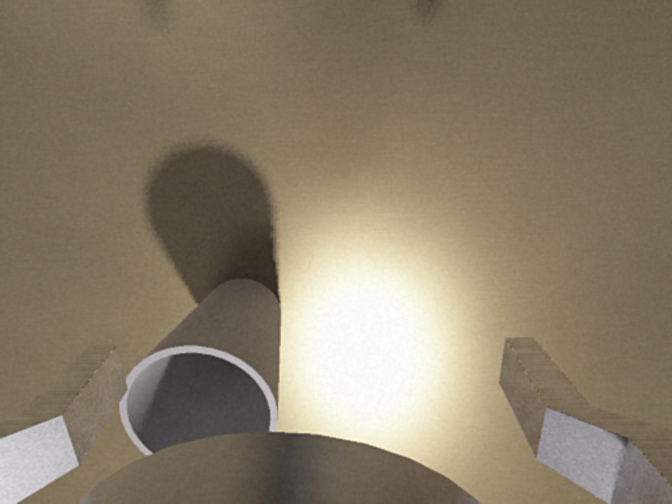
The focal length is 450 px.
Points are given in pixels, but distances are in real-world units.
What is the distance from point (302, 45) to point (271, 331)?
0.146 m

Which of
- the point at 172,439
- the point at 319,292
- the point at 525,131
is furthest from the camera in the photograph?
the point at 319,292

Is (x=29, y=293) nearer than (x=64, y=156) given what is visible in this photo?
No

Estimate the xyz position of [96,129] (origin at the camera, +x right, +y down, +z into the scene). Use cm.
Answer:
(-12.9, -6.6, 24.1)

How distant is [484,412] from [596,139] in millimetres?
182

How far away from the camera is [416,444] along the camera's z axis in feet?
1.012

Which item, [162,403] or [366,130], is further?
[366,130]

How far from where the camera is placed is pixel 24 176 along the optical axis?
0.820ft

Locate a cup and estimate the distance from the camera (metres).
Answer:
(209, 382), 0.245 metres

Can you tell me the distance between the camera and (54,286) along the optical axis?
0.892 feet

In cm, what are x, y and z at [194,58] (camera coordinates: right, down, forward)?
(-7.2, -9.9, 22.9)

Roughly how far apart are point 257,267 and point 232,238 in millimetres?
22

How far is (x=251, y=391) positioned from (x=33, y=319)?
15.2 centimetres

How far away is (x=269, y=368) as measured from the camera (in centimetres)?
19.7

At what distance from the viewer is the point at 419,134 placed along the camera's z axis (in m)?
0.241

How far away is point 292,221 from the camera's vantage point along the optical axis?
25.7cm

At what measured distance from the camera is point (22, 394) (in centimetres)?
29.8

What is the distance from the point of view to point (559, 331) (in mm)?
279
